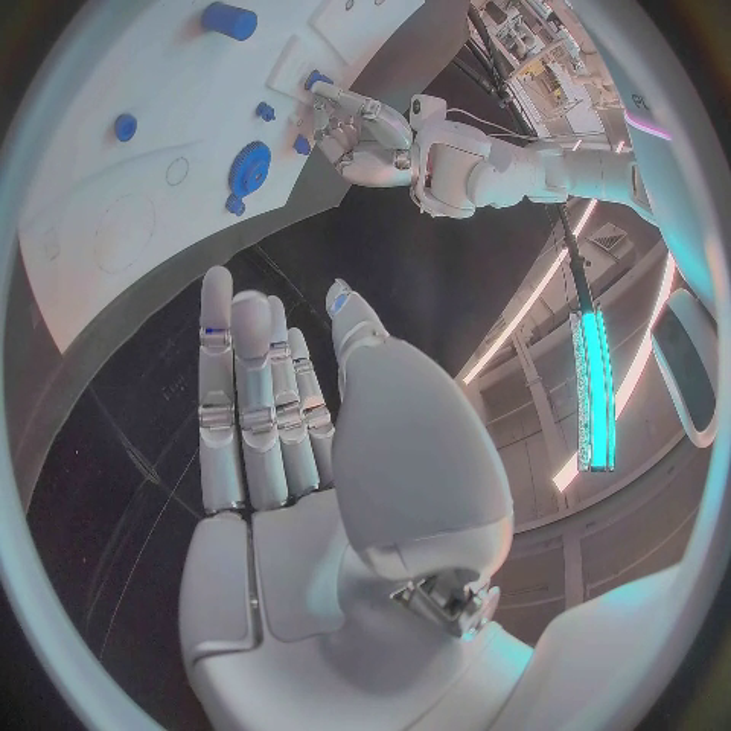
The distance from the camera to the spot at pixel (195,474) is 54.3 centimeters.
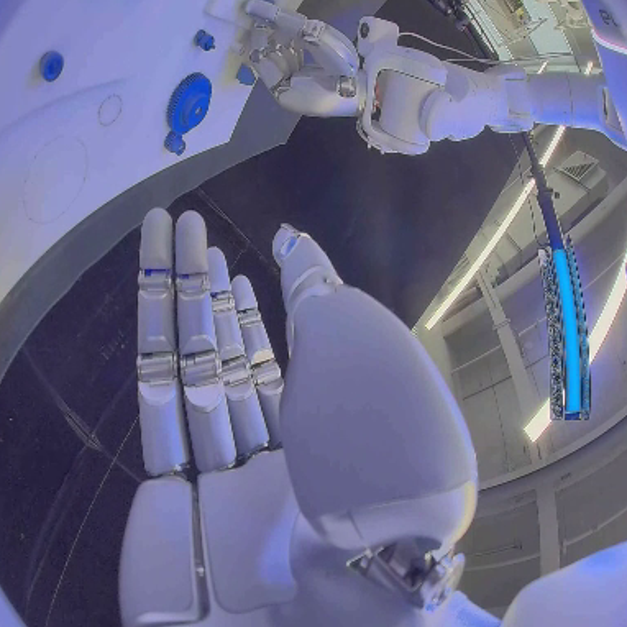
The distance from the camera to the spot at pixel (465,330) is 266.8 centimeters.
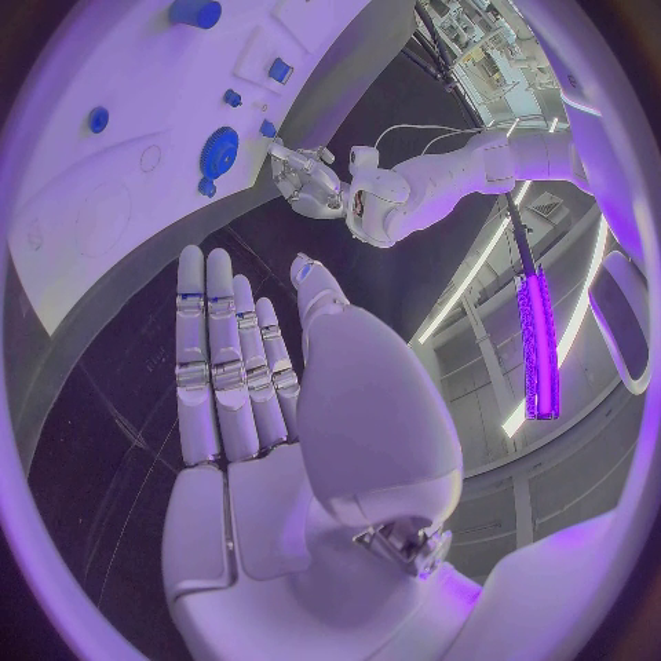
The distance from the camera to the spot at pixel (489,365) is 176.0 centimeters.
